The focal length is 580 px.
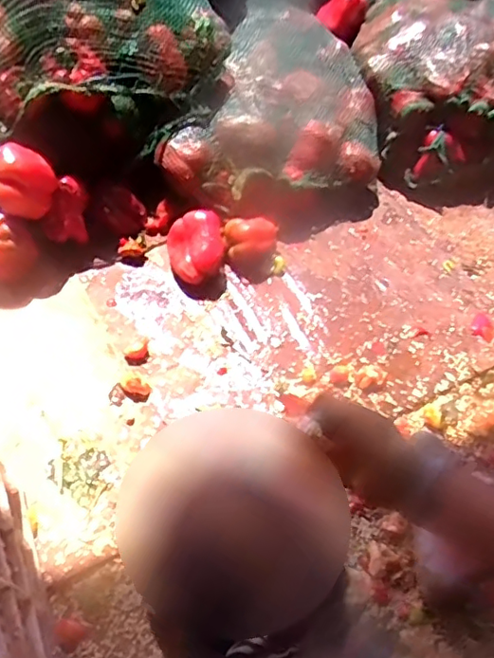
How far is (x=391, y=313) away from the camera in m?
1.028

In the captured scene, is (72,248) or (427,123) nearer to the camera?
(72,248)

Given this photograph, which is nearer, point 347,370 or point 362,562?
point 362,562

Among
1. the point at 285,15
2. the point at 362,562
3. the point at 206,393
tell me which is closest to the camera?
the point at 362,562

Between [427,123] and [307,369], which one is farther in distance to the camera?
[427,123]

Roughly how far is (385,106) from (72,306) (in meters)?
0.731

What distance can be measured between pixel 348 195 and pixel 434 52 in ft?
1.059

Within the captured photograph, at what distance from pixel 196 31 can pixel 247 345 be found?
0.561 meters

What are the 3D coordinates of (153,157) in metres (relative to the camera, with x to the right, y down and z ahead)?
(-0.173, -0.312, 1.106)

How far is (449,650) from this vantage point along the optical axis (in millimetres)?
706

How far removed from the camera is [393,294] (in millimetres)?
1057

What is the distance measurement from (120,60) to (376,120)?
527mm

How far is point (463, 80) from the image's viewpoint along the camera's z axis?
1161 mm

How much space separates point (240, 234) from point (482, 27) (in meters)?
0.646

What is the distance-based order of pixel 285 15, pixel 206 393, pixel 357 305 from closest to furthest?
pixel 206 393, pixel 357 305, pixel 285 15

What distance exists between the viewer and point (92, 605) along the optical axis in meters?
0.724

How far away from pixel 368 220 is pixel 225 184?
292 mm

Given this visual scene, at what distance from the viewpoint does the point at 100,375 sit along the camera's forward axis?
0.929 m

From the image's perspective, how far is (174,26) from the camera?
1.037 metres

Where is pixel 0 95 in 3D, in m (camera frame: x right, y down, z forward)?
(-0.382, -0.359, 0.940)

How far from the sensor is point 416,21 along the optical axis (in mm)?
1211

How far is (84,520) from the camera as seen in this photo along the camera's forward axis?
77.6 cm

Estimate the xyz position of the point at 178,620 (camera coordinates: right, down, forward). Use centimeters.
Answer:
(-3.8, 16.3, 31.4)
